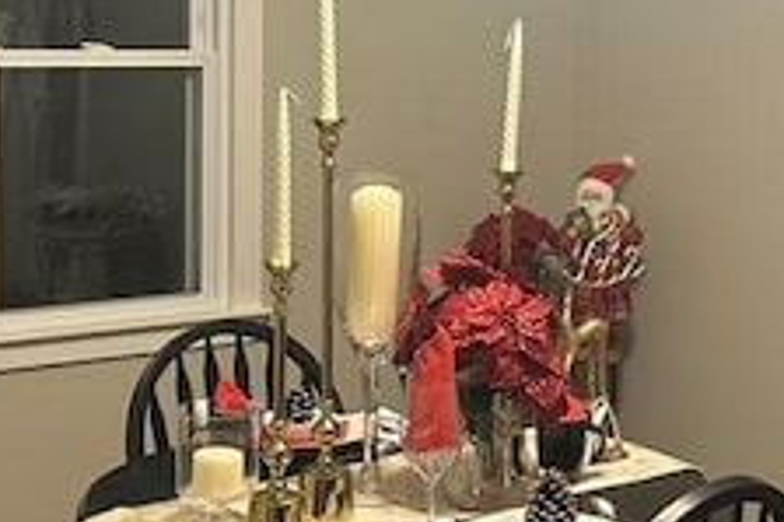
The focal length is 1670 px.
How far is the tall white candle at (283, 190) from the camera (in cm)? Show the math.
Edge pixels: (282, 87), (281, 271)
Real size ≈ 25.0 cm
Size in the image = √((282 − 281)² + (271 − 87)²) = 184 px
Distance = focal length × real size / size in the image = 1670 × 25.0 / 184 = 226.9 cm
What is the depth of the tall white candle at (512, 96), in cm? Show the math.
Edge pixels: (518, 18), (507, 174)
Real size ≈ 23.0 cm
Size in the image = √((518 − 507)² + (174 − 18)²) = 156 px
Distance = focal length × real size / size in the image = 1670 × 23.0 / 156 = 246.2 cm
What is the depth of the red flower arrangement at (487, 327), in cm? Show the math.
Edge pixels: (526, 209), (526, 419)
Real size ≈ 31.9 cm
Size in the image = 419 − 209 = 210 px
Distance = focal length × real size / size in the image = 1670 × 31.9 / 210 = 253.7 cm
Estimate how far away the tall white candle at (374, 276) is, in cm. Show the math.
Edge pixels: (376, 181), (371, 351)
Real size ≈ 25.7 cm
Size in the image = √((376 − 371)² + (351 − 181)²) = 170 px
Distance = focal length × real size / size in the image = 1670 × 25.7 / 170 = 252.5 cm
